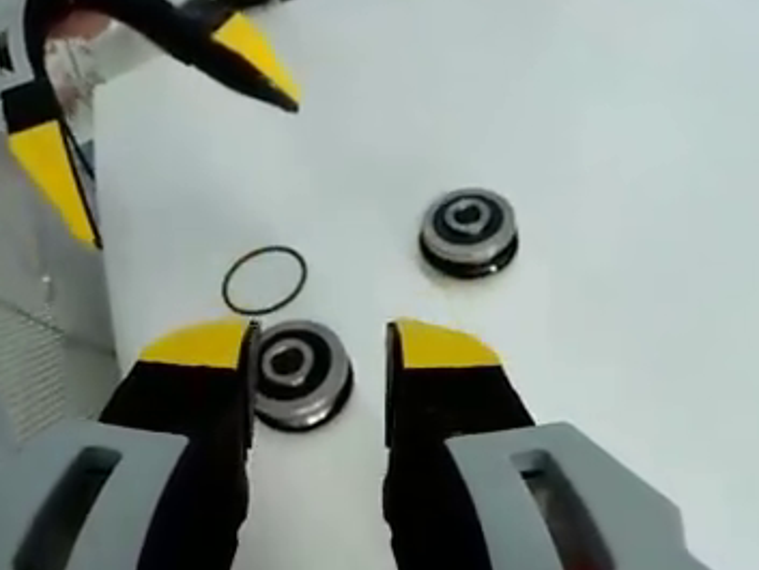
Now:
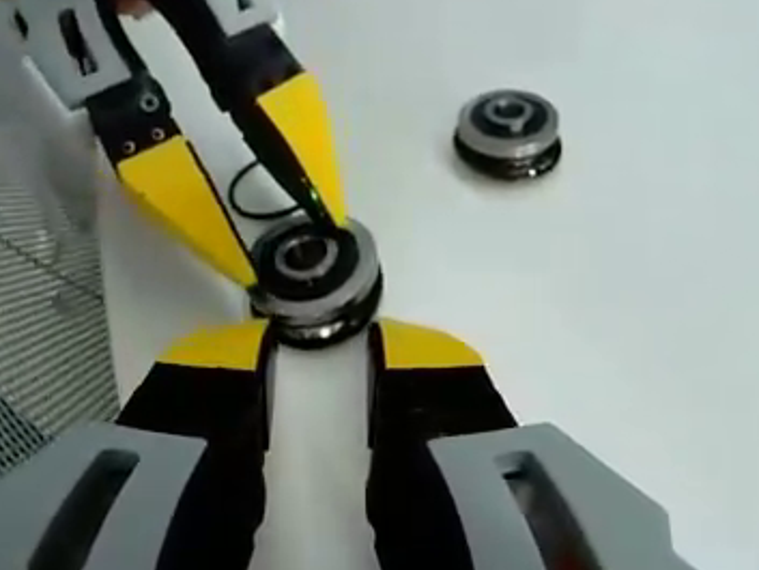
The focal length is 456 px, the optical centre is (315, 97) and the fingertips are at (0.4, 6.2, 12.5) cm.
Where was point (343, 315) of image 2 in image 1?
[321, 406]
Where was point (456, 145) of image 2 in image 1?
[422, 247]
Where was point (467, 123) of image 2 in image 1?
[431, 228]
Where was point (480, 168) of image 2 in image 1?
[444, 270]
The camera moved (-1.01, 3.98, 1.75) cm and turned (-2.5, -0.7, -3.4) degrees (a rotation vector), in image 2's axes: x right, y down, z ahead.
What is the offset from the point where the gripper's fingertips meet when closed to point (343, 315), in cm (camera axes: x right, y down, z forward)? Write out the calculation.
Same point in image 1: (321, 406)
Lens distortion: too large to triangulate
Estimated depth ≈ 11.4 cm
Right of the camera ≈ 0.8 cm
Down from the camera ≈ 6.0 cm
Offset = (right, down, depth) - fingertips = (0.8, 6.0, 11.4) - (0.4, 6.2, 12.5) = (0.4, -0.2, -1.1) cm
Is that point where the fingertips would close? yes
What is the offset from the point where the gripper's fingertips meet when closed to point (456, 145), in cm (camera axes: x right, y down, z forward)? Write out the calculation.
Same point in image 1: (422, 247)
Lens distortion: too large to triangulate
Estimated depth ≈ 17.3 cm
Right of the camera ≈ 5.6 cm
Down from the camera ≈ 1.9 cm
Offset = (right, down, depth) - fingertips = (5.6, 1.9, 17.3) - (0.4, 6.2, 12.5) = (5.2, -4.3, 4.8) cm
Is that point where the fingertips would close? no
